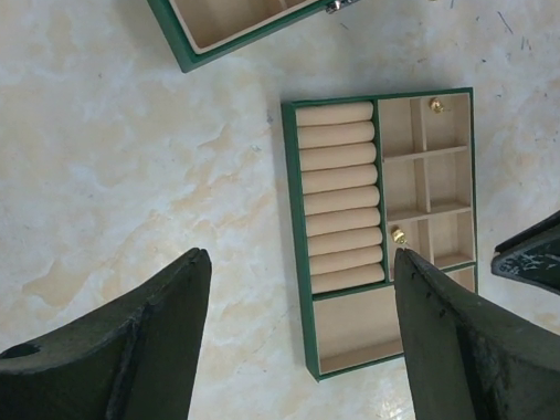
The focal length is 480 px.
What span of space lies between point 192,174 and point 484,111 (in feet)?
0.84

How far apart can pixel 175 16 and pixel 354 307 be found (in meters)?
0.26

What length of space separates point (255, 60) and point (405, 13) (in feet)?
0.43

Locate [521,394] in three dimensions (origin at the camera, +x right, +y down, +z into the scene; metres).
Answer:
(0.033, 0.025, 0.063)

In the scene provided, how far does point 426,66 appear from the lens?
0.38 meters

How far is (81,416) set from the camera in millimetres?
64

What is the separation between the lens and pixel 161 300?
101 mm

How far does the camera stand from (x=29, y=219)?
0.32 meters

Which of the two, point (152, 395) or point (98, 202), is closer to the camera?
point (152, 395)

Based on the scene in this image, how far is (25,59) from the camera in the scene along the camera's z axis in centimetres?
30.4

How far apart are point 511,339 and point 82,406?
0.07 metres

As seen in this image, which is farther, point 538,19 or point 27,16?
point 538,19

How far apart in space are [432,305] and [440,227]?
319 mm

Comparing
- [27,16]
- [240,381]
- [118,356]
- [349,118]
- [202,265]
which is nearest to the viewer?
[118,356]

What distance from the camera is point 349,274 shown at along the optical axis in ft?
1.22

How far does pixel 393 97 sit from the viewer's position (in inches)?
14.08

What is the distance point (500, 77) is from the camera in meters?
0.41

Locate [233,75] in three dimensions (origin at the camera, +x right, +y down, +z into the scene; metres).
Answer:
(-0.033, -0.097, 0.342)

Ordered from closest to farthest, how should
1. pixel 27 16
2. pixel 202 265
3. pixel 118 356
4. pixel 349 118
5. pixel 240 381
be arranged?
pixel 118 356 → pixel 202 265 → pixel 27 16 → pixel 349 118 → pixel 240 381

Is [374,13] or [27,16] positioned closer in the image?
[27,16]

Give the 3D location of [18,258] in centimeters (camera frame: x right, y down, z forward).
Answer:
(-17.3, 3.2, 32.3)

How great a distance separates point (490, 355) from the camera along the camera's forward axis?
0.07 meters

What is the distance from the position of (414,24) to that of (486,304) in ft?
1.09
